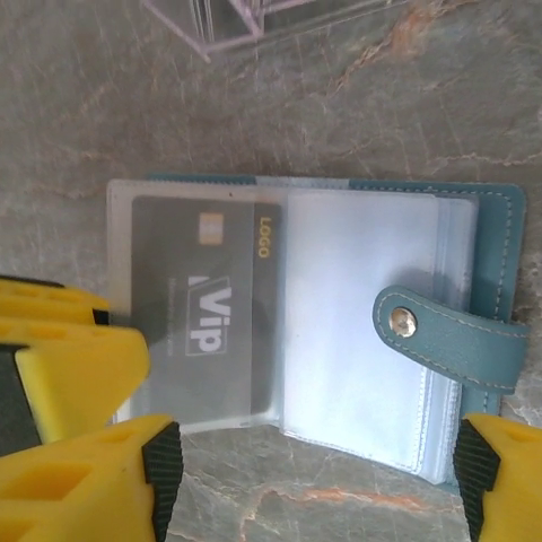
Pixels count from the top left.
**Question:** The grey VIP card at column 202, row 316 - right of the hand or not?
**Answer:** nope

**Question:** What is the remaining forward travel for the fingers to reach the grey VIP card at column 202, row 316? Use a full sentence.
**Answer:** Only counting the approach direction, the grey VIP card at column 202, row 316 is forward of the fingertip plane by 2.6 inches.

